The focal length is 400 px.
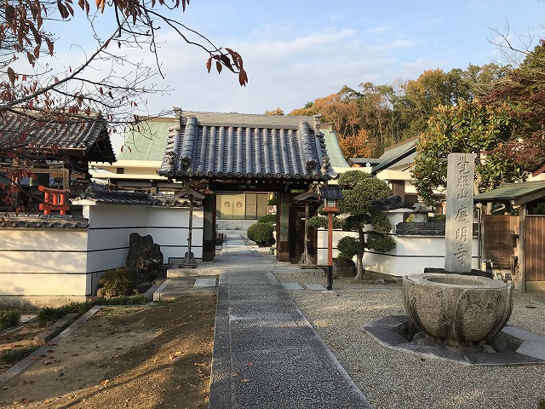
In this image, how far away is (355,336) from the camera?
5.56 m

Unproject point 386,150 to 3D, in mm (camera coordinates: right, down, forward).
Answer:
(9826, -4674, 34500)

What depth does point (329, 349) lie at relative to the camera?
4793mm

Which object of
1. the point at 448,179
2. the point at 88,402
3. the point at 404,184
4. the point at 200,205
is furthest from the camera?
the point at 404,184

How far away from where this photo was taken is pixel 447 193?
21.6ft

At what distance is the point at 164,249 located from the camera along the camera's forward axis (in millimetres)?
12922

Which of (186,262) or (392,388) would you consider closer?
(392,388)

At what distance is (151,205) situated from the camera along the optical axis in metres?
12.8

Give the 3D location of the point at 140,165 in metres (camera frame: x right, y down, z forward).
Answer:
(-7.00, -2.05, 21.11)

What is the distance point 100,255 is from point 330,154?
16.9 meters

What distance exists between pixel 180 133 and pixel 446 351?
1120 centimetres

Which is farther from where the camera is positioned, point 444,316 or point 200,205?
point 200,205

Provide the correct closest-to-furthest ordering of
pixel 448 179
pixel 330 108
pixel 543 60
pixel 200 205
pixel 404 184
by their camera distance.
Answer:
pixel 448 179 < pixel 543 60 < pixel 200 205 < pixel 404 184 < pixel 330 108

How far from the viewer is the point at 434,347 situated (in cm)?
496

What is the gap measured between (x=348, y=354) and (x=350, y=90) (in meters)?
43.2

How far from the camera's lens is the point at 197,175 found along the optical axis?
480 inches

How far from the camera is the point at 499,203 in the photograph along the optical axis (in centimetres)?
1338

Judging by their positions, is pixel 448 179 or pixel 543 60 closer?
pixel 448 179

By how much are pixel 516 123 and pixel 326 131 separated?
14265mm

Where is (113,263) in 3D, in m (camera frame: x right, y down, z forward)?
(-4.62, 1.72, 11.62)

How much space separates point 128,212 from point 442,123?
11625 millimetres

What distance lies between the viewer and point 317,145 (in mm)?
14125

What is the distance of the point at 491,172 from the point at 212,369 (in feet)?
42.6
